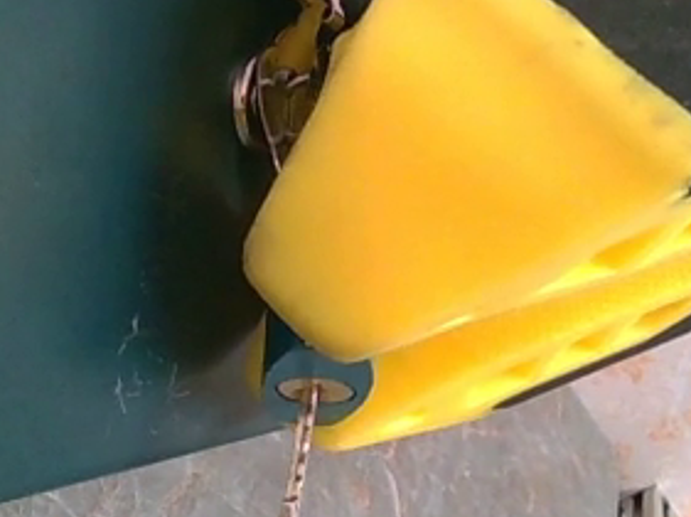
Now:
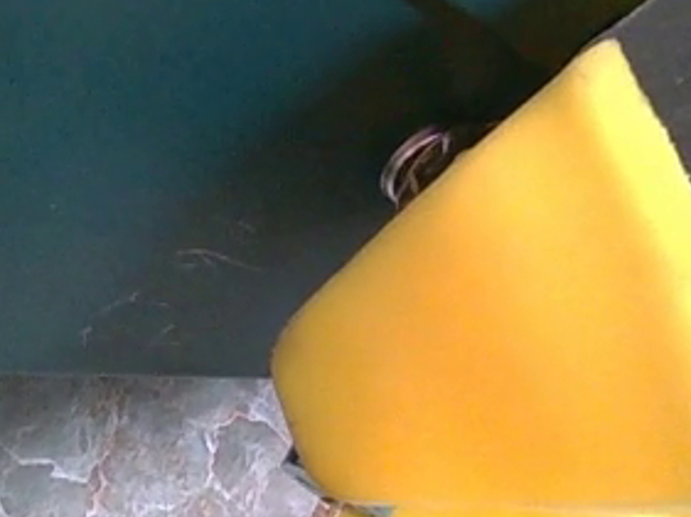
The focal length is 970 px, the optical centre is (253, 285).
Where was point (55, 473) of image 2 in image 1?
out of view
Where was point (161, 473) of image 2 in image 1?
out of view
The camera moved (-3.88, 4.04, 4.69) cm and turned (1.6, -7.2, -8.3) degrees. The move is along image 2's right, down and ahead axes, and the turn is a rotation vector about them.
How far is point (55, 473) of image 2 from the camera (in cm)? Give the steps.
Match in image 1: out of view, so can't triangulate
Estimated depth ≈ 13.9 cm
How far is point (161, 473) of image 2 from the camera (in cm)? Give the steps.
Match in image 1: out of view, so can't triangulate
Estimated depth ≈ 15.5 cm
